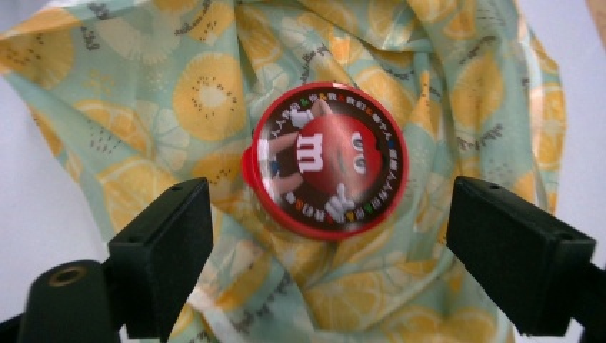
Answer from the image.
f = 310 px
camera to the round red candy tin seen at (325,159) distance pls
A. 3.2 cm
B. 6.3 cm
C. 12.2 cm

C.

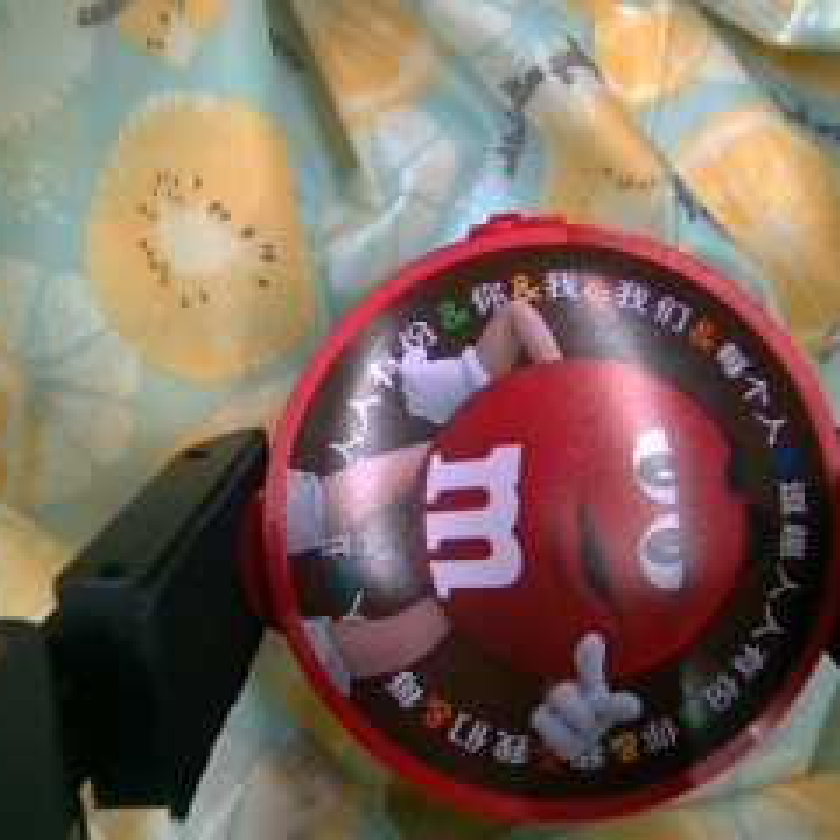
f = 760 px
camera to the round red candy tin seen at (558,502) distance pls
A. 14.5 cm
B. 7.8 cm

B.

